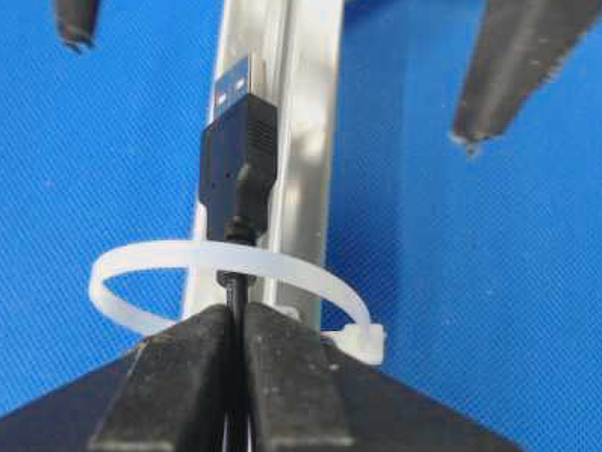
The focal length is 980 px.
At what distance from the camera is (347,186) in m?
0.255

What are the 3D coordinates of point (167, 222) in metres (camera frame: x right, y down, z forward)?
(-0.033, -0.001, 0.243)

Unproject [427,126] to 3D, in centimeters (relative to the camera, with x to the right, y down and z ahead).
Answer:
(3.4, -2.7, 26.8)

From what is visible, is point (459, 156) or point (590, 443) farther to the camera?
point (459, 156)

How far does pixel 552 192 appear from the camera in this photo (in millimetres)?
264

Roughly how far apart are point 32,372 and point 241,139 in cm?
8.6

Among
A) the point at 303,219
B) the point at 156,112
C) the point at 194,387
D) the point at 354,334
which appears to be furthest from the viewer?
the point at 156,112

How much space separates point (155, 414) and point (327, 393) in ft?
0.061

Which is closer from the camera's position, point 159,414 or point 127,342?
point 159,414

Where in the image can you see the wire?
[241, 164]

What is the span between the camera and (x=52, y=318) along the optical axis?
8.91 inches

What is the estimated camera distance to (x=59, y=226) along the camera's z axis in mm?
238

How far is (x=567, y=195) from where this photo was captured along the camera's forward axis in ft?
0.867

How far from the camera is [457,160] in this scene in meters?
0.264

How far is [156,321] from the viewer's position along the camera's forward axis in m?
0.189

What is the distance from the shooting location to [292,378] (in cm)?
10.7

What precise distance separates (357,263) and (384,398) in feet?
0.480

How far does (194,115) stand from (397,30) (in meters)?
0.064
